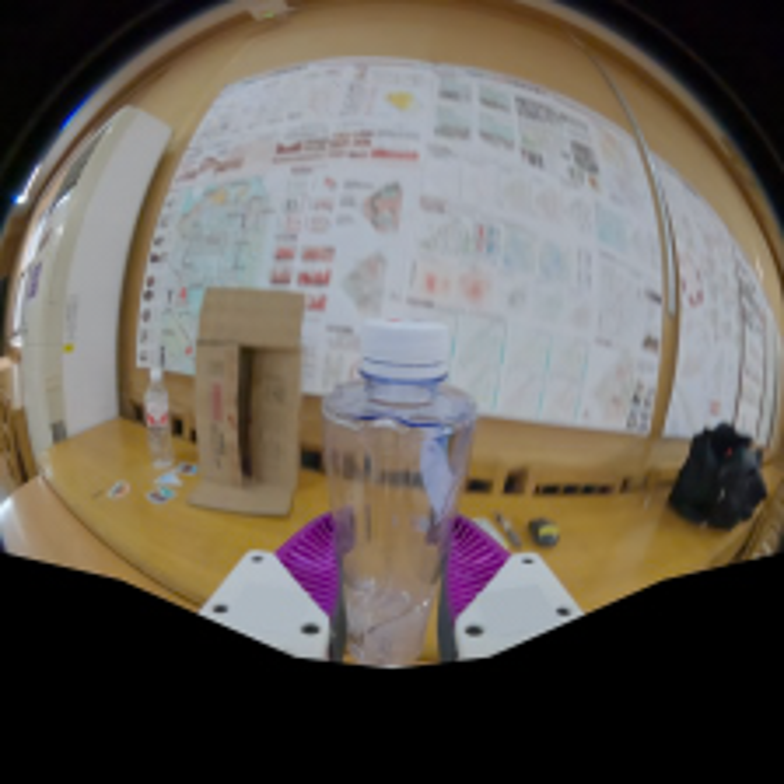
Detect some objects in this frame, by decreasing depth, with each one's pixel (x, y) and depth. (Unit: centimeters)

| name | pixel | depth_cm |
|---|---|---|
| paper poster | [505, 211] | 63.1 |
| cardboard box | [250, 341] | 52.1 |
| clear plastic bottle | [155, 404] | 51.8 |
| tape measure | [544, 533] | 49.5 |
| small card | [162, 495] | 45.4 |

